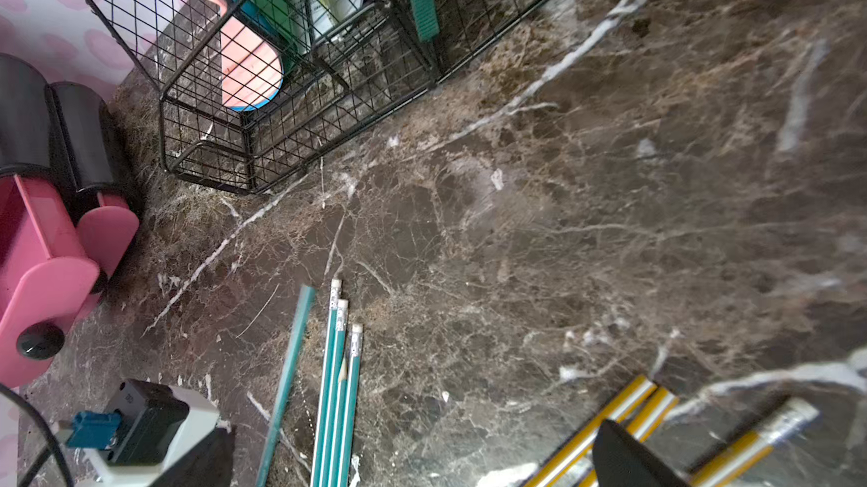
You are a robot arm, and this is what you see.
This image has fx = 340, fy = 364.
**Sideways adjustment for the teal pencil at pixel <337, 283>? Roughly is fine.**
Left 2 in.

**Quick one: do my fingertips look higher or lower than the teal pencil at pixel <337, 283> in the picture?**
Lower.

